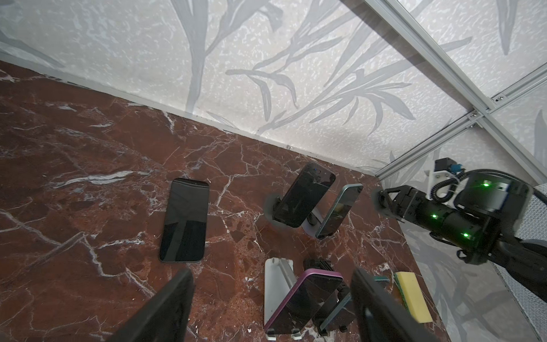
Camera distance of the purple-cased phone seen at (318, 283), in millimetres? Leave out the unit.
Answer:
278
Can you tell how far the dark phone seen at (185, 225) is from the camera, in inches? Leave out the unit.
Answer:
13.7
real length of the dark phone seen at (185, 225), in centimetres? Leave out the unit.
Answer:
14.3
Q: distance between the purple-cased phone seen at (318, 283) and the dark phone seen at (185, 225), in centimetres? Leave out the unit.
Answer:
24.2
